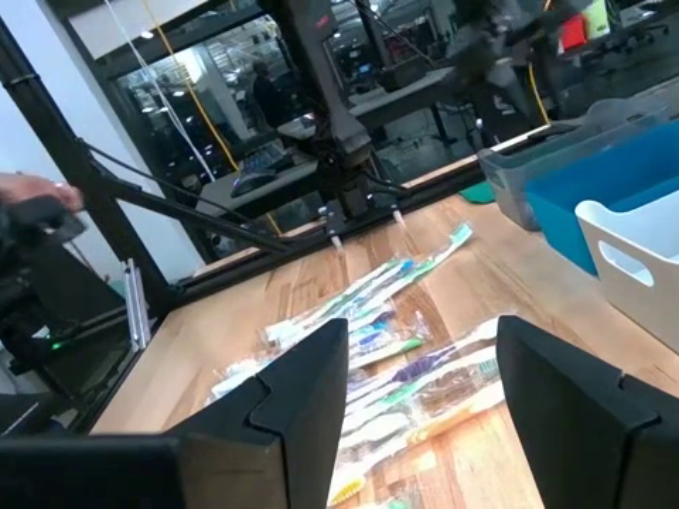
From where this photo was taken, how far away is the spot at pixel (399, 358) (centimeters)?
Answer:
40.8 cm
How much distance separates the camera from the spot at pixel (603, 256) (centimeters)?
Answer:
31.9 cm
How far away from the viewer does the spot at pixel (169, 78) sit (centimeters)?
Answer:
364.3 cm
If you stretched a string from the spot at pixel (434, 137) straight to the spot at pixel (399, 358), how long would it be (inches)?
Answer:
130.5 in
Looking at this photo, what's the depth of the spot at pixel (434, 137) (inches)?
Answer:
137.5 in
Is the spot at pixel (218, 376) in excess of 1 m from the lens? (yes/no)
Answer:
no
